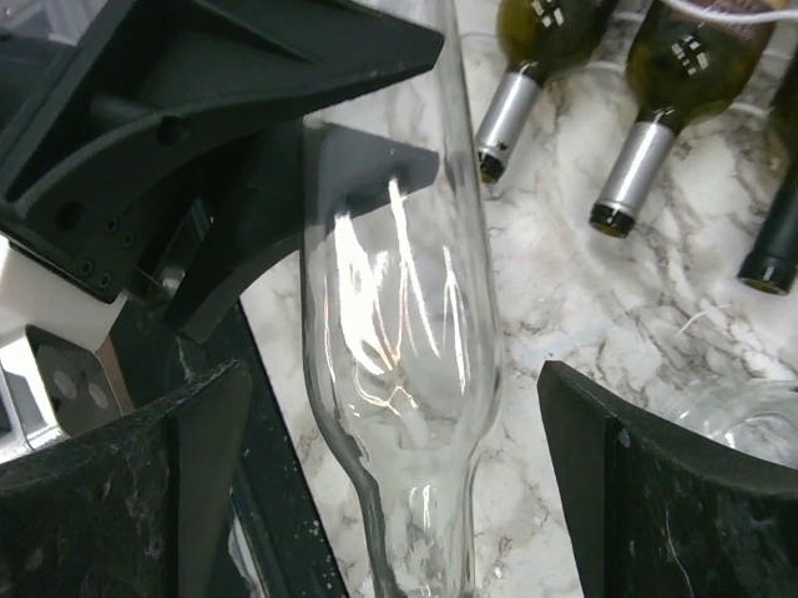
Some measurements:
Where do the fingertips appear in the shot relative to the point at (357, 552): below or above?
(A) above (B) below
A
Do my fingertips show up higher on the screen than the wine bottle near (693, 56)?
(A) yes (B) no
B
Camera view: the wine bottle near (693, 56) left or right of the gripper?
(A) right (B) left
A
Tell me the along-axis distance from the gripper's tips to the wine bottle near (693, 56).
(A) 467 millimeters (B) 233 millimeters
B
